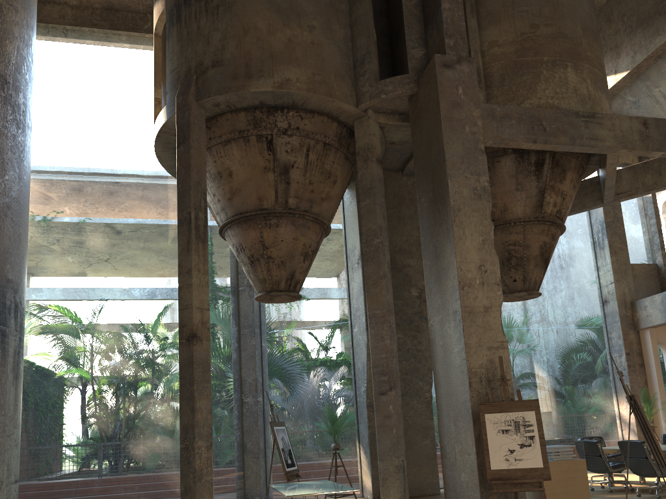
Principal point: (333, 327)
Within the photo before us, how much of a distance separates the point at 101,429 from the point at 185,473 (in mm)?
34724

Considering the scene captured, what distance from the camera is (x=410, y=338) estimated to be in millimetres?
10991

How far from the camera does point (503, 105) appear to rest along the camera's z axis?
927 cm

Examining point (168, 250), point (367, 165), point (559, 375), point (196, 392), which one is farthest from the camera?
point (559, 375)

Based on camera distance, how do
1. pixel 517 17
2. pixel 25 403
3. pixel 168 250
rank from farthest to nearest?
pixel 168 250 → pixel 25 403 → pixel 517 17

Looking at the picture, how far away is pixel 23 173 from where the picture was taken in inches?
338

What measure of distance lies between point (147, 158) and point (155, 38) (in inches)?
666

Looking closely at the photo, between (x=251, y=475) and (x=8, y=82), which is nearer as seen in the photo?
(x=8, y=82)

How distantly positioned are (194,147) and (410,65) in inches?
139

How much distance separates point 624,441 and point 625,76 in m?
9.57

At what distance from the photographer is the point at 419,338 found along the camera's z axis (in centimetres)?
1103

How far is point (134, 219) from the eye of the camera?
45.6m

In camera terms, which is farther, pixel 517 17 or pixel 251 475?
pixel 251 475

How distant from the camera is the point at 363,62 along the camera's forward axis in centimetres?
910

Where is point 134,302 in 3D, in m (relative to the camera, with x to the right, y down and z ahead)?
(-8.70, -1.07, 25.12)

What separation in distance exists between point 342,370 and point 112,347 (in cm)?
1802

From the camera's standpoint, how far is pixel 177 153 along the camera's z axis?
338 inches

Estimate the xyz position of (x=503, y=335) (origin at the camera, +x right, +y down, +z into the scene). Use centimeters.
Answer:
(223, 12, 749)

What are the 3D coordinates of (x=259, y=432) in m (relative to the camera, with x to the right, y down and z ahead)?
(-1.54, 2.21, 11.93)

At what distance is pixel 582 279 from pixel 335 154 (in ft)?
177

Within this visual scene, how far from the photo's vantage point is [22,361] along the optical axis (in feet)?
27.9

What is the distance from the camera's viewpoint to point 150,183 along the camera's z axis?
151 feet

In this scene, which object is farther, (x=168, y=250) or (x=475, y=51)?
(x=168, y=250)
